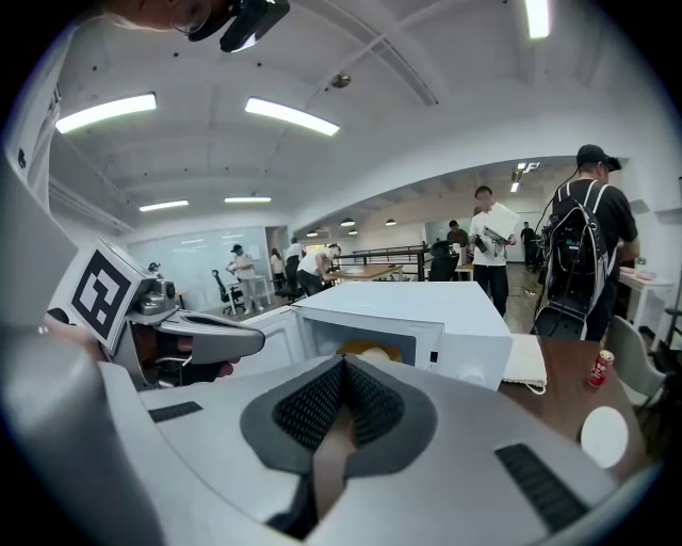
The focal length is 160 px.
Q: Let me know the depth of the surface at (196, 298). Use m.
A: 3.14
Q: Let me know the depth of the surface at (218, 245). Use m.
A: 3.49
Q: Let me know the depth of the surface at (304, 194). Use m.
A: 3.78
Q: Let me know the depth of the surface at (442, 364). Use m.
A: 0.19
Q: Let me know the depth of the surface at (377, 164). Use m.
A: 2.39
Q: Let me know the depth of the surface at (382, 276). Use m.
A: 2.06
Q: the camera and the surface at (464, 205) less than 6 m apart?
A: yep
